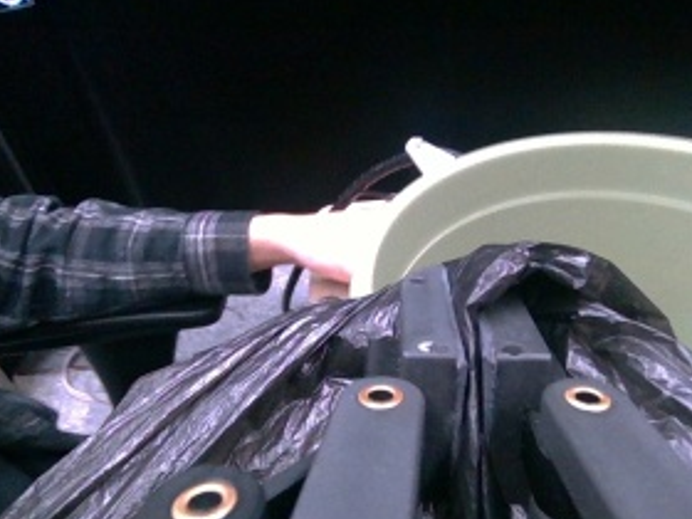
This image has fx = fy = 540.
Query: What's the depth to pixel (43, 243) (millimeters)?
Result: 463
Query: Depth of pixel (295, 55) from the viewer (millimeters)?
Result: 1181
Query: Find the distance between pixel (406, 438) and the camera. Give it in millimeters.
Result: 64
Query: What's the 3D distance pixel (675, 63) to pixel (636, 179) (millimeters)?
Result: 1123
Query: Tell me the distance from the viewpoint to pixel (636, 179). Give it in millimeters.
Result: 264
Query: Distance of pixel (675, 63) from the lens (millimeters)?
Result: 1136
